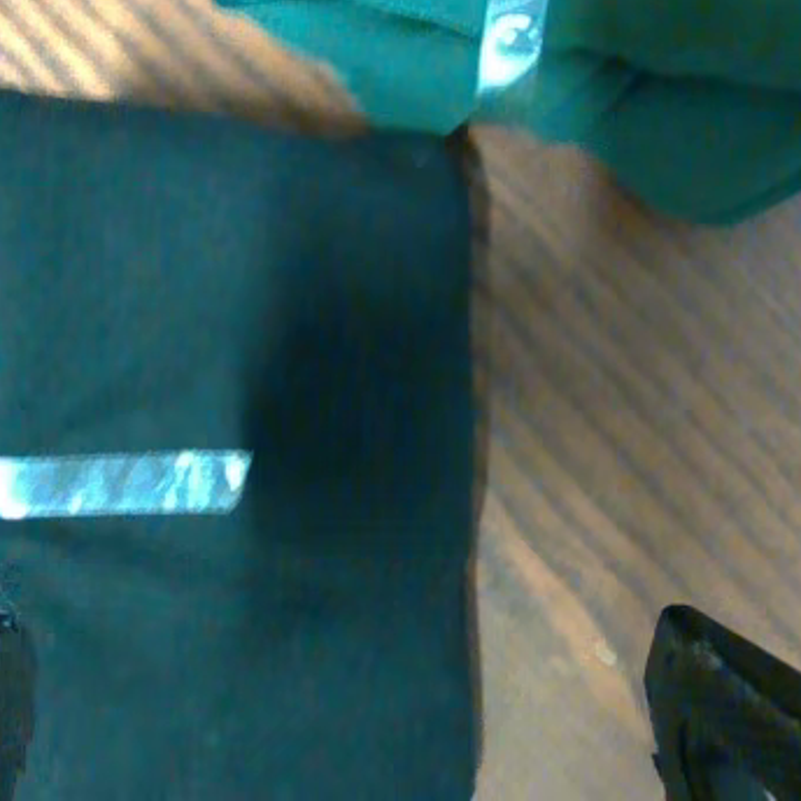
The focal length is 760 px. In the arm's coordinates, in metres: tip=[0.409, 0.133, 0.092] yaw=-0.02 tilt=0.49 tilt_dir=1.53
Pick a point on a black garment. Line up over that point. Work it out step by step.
Black garment: at (171, 280)
Where the gripper would land: (315, 552)
Offset right in the image ≈ -0.030 m
Offset up in the image ≈ 0.055 m
Image right, in the arm's axes = (cos(yaw), sin(yaw)) = (cos(-0.02), sin(-0.02)) = (1.000, -0.020)
Image up, in the arm's axes = (-sin(yaw), cos(yaw)) = (0.020, 1.000)
Move = offset right × image right + offset up × image up = -0.030 × (1.000, -0.020) + 0.055 × (0.020, 1.000) = (-0.029, 0.056) m
Goal = tip + move = (0.409, 0.133) + (-0.029, 0.056) = (0.380, 0.189) m
Distance to move = √((-0.029)² + 0.056²) = 0.063 m
Lined up already (within 0.02 m)? 0.063 ≥ 0.02, so no
